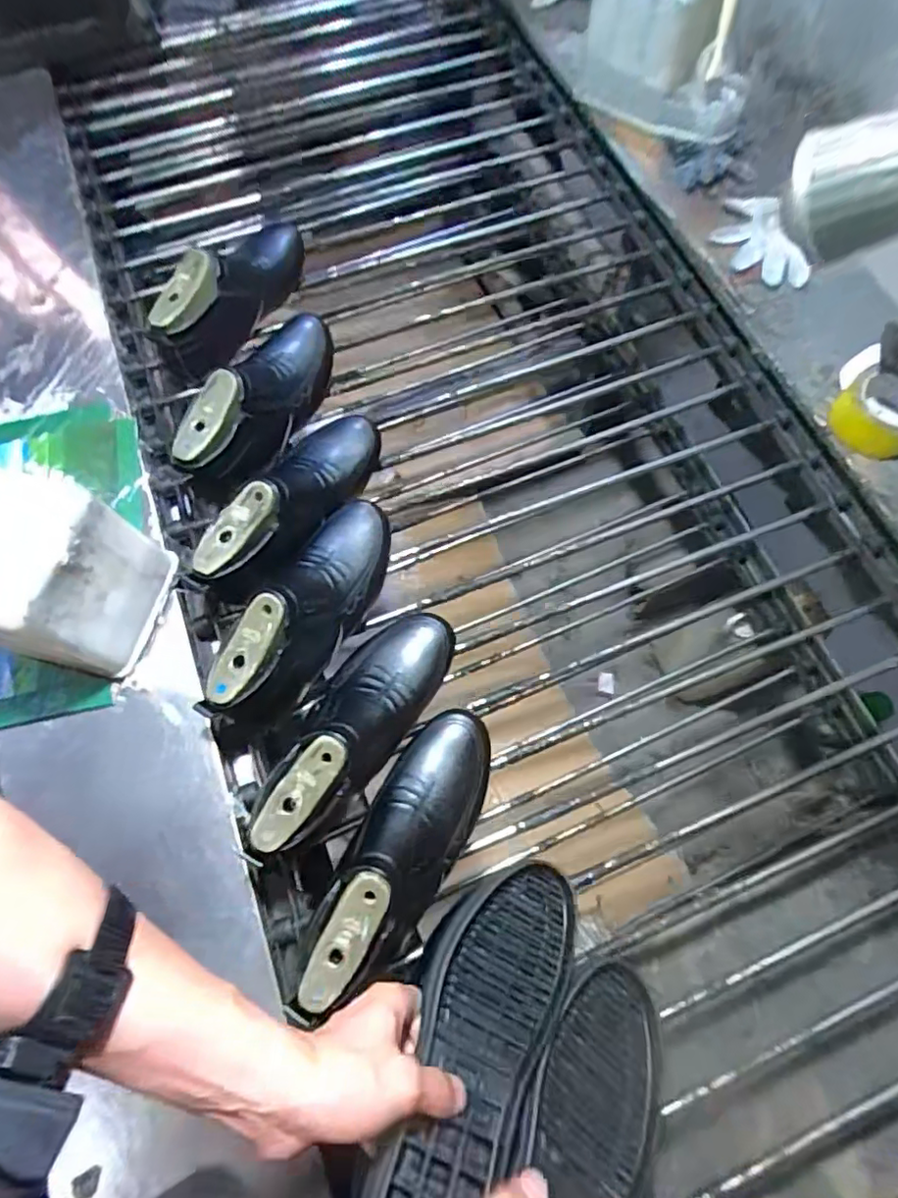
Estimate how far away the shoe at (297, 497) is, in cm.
64.7
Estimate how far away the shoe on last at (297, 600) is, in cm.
60.2
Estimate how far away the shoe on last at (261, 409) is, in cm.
67.1
